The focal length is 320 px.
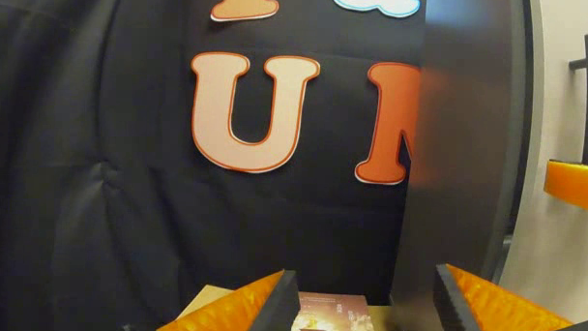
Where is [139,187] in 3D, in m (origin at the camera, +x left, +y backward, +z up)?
(0.434, -0.788, -0.078)

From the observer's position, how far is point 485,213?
0.261 meters

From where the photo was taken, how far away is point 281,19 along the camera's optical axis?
0.684m

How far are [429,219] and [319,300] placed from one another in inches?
11.77

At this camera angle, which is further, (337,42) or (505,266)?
(337,42)

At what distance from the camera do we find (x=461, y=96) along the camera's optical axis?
343 millimetres

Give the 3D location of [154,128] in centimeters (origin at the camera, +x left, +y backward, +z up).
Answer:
(38.5, -77.8, 10.2)

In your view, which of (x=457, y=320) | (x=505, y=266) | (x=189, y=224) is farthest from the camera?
(x=189, y=224)

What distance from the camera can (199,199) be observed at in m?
0.775

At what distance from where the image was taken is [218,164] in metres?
0.745

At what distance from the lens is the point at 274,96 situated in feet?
2.315

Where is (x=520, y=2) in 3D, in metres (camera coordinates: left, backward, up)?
(-0.212, -0.198, 0.178)

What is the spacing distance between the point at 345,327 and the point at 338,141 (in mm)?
442

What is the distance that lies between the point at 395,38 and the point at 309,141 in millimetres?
347

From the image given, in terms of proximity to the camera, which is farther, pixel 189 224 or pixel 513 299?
pixel 189 224

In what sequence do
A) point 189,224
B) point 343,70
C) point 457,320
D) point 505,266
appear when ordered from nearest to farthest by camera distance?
point 457,320
point 505,266
point 343,70
point 189,224

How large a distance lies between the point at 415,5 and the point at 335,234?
2.224ft

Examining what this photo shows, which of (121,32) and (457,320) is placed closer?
(457,320)

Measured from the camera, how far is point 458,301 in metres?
0.102

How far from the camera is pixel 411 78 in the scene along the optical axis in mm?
628

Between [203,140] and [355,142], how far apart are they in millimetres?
370

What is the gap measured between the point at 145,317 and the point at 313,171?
2.625 ft

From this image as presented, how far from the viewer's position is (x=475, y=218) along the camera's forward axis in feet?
0.919
